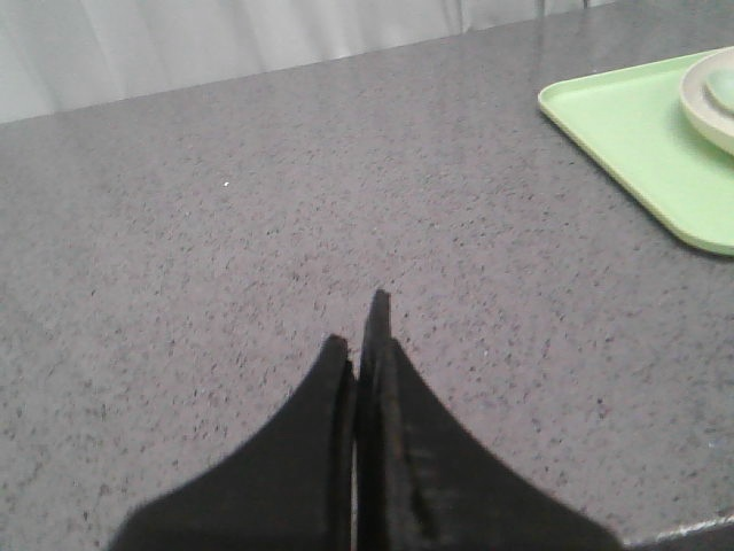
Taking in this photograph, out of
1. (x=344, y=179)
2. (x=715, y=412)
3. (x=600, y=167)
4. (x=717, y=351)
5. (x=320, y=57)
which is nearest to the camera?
(x=715, y=412)

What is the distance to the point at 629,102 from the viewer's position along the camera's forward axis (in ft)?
1.628

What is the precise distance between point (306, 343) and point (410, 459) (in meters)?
0.257

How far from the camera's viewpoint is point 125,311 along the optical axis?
0.372 meters

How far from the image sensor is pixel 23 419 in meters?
0.310

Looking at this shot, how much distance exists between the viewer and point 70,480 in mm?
274

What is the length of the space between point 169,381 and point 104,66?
515mm

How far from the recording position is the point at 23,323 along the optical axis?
37.9 centimetres

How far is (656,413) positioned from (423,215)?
202 millimetres

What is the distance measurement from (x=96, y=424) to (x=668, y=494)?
273 mm

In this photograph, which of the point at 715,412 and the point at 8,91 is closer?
the point at 715,412

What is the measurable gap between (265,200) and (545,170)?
223 mm

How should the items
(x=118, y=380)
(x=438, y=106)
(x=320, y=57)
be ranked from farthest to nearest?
(x=320, y=57), (x=438, y=106), (x=118, y=380)

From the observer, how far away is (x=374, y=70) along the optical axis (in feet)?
2.190

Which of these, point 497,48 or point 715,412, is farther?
point 497,48

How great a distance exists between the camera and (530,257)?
13.96 inches

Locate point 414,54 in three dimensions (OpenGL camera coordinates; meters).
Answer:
(0.057, 0.239, -0.690)

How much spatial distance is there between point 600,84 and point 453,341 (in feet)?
1.126

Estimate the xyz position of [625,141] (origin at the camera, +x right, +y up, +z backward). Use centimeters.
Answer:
(20.2, 8.5, -44.5)

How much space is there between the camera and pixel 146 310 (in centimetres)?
36.9

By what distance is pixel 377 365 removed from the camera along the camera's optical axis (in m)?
0.101

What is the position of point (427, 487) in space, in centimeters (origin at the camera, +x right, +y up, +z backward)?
(0.7, -2.7, -6.4)
